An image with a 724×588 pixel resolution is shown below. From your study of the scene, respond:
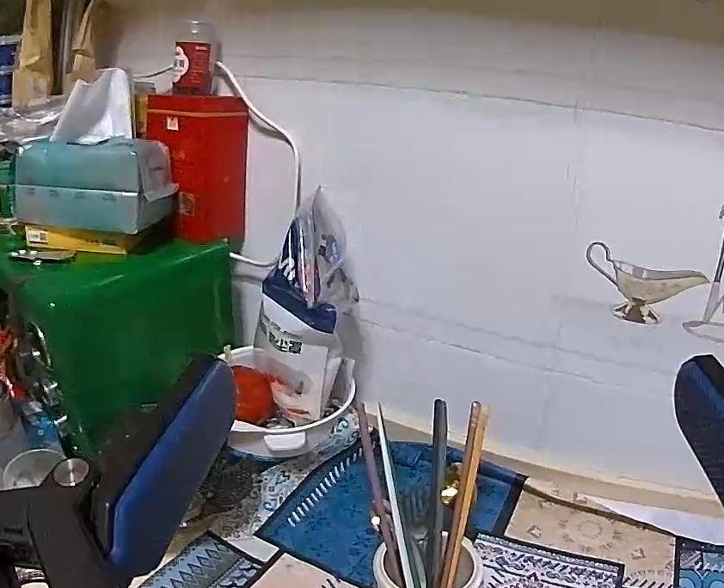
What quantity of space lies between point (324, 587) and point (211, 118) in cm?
56.4

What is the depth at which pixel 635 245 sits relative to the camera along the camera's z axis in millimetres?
489

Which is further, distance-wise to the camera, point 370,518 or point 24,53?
point 24,53

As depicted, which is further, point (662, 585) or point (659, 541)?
point (659, 541)

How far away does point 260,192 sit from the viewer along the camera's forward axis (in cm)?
71.3

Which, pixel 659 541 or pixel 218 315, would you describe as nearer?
pixel 659 541

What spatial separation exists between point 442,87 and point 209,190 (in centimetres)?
33.1

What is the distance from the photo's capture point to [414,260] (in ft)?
2.056

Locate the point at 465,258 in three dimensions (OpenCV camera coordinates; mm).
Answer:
(117, -40, 592)

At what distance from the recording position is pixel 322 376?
23.25 inches

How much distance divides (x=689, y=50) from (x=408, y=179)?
34.0cm

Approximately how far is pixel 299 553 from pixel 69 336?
0.333m

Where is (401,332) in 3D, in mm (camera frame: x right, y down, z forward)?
(49, 49, 670)

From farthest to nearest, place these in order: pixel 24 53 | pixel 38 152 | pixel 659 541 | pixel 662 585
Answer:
1. pixel 24 53
2. pixel 38 152
3. pixel 659 541
4. pixel 662 585

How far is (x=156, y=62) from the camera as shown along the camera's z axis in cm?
75.8

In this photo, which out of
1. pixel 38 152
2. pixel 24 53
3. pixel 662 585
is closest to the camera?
pixel 662 585

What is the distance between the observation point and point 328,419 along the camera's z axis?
604 millimetres

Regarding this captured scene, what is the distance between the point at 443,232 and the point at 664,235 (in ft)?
0.809

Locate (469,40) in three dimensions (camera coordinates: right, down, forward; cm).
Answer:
(10.9, -26.8, 50.6)

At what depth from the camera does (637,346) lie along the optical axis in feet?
1.710

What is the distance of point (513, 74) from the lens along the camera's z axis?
19.48 inches

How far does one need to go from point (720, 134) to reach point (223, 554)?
67.3 centimetres

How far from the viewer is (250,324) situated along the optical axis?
801 mm
